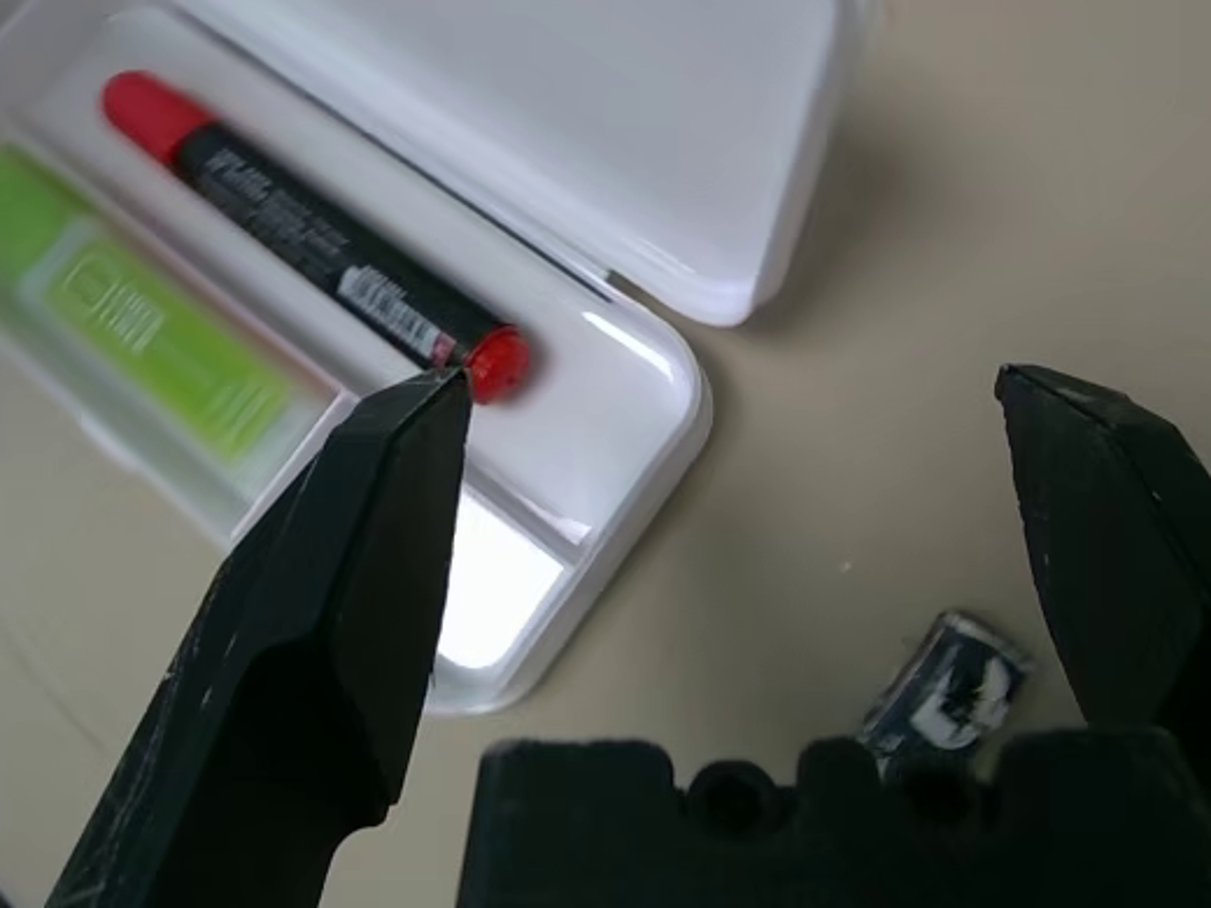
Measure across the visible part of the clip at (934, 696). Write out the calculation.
Real size ≈ 1.9 cm
Edge pixels: (900, 671), (989, 736)
Size in the image = √((989 − 900)² + (736 − 671)²) = 110 px
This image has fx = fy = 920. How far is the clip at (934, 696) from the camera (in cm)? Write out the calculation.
Distance from the camera = focal length × real size / size in the image = 920 × 1.9 / 110 = 15.9 cm
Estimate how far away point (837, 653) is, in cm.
17.4
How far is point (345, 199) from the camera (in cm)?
20.5
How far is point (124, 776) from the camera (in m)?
0.067
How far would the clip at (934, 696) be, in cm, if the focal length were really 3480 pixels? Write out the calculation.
Distance from the camera = focal length × real size / size in the image = 3480 × 1.9 / 110 = 60.1 cm
